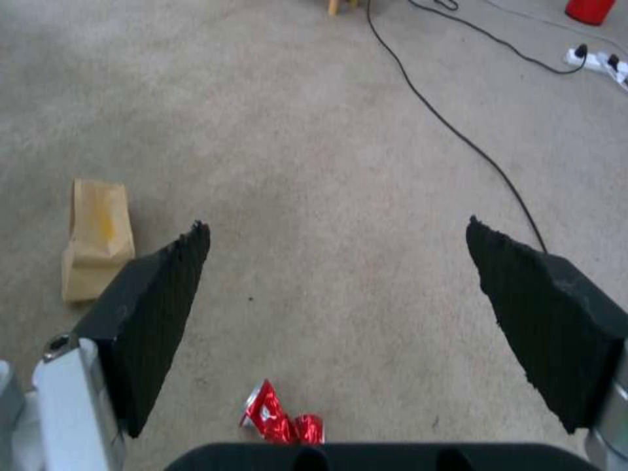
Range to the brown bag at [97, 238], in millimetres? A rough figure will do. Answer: 473
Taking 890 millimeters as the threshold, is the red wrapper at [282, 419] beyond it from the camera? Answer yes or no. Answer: No
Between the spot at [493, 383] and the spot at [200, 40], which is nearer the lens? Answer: spot at [493, 383]
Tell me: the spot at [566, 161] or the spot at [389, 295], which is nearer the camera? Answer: spot at [389, 295]
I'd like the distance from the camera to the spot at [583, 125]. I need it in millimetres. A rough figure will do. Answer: 1015
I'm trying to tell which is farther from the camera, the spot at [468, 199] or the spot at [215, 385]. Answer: spot at [468, 199]
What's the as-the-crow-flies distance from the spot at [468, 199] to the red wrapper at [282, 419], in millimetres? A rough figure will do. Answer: 575
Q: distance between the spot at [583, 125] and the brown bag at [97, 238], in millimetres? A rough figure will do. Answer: 1327
